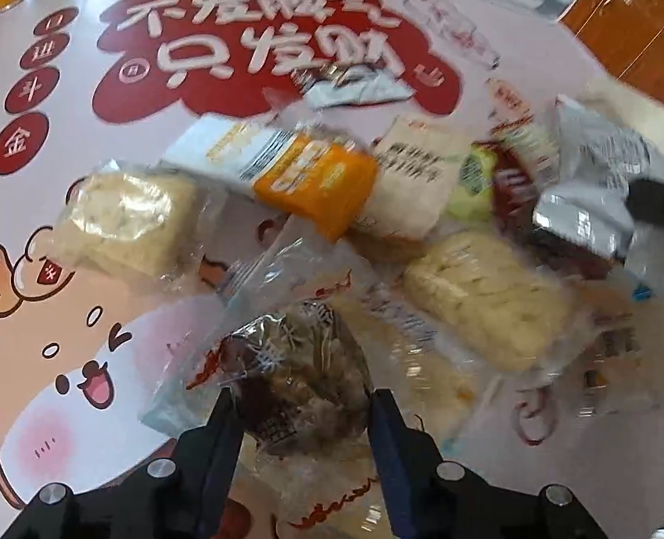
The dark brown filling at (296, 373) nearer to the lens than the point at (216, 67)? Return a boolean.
True
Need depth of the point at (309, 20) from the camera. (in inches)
11.8
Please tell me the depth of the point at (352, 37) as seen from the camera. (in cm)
29.9
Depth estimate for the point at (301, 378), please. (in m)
0.108
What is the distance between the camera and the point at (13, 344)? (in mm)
144
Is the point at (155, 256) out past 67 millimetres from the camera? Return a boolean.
True
